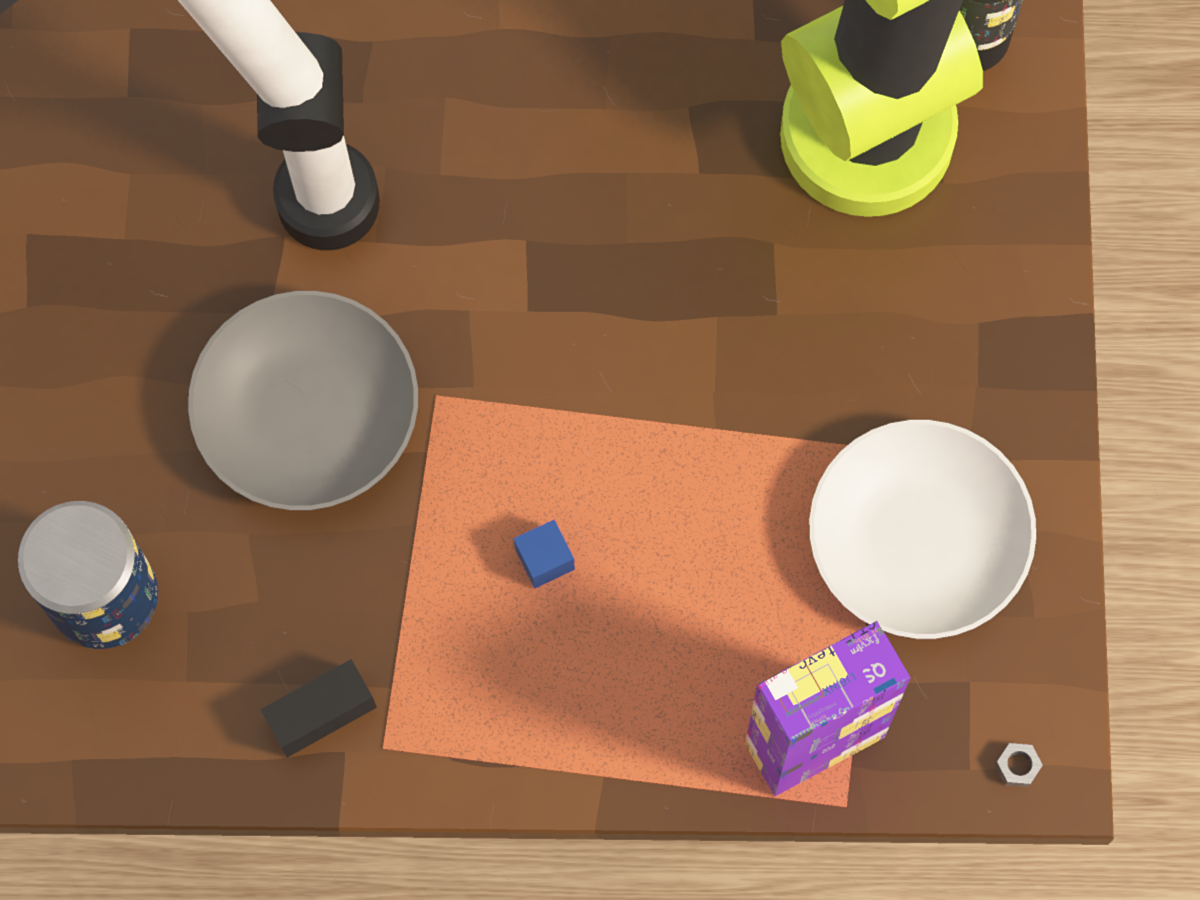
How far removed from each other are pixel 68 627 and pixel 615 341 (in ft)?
1.371

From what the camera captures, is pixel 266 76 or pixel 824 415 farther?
pixel 824 415

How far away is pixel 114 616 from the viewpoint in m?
1.930

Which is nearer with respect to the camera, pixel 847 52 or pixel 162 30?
pixel 847 52

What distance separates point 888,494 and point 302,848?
98.8 centimetres

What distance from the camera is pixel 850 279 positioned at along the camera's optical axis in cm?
206.8

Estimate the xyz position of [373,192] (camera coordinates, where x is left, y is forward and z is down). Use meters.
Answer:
(0.155, 2.054, -0.176)

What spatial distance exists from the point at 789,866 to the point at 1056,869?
0.249 metres

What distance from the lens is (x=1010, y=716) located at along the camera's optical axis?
1.981 meters

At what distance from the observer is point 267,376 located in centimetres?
204.7

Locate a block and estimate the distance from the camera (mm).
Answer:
[319,708], 1951 mm

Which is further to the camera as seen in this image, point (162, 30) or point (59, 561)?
point (162, 30)

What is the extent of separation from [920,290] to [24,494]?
626 mm

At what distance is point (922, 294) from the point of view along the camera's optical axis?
2.065m

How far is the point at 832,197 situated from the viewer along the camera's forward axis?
2.060 m

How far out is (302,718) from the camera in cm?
194.9

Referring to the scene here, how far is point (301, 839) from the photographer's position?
2.818m

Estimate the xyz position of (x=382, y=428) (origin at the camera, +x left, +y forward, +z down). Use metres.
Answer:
(0.147, 2.030, -0.015)

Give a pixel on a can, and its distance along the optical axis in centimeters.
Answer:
[88, 574], 189.9 centimeters
